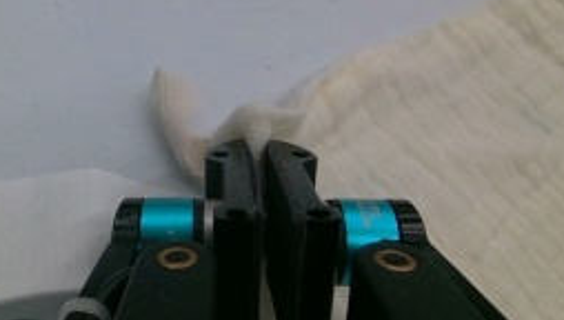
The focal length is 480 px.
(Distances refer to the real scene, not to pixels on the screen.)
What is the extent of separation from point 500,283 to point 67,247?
105 millimetres

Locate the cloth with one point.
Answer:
(516, 116)

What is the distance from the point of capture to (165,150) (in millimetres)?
118

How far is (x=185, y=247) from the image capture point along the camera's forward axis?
2.89 inches

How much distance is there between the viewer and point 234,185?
0.285 feet

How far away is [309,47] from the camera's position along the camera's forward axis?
151 millimetres

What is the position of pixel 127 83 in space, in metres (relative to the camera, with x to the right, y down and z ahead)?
(-0.042, -0.021, 0.125)

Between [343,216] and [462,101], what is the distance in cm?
9.0

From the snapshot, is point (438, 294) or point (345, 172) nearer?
point (438, 294)

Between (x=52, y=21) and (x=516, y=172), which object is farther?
(x=516, y=172)

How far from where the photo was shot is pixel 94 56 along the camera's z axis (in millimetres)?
126

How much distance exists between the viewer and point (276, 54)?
145mm

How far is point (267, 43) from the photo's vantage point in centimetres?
14.7

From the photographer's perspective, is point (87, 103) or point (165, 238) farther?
point (87, 103)

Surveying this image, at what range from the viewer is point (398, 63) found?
158 mm

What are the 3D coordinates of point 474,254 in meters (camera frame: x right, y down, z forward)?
(0.048, 0.024, 0.131)

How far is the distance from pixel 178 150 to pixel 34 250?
43 millimetres

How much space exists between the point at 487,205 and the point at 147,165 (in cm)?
9.2
